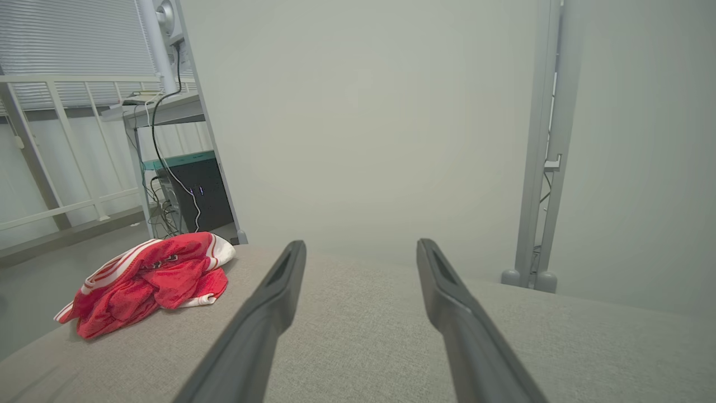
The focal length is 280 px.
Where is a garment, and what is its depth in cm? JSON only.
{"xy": [150, 280], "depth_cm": 37.9}
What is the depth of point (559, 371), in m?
0.238
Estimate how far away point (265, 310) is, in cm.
7.4
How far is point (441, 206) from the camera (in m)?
0.648
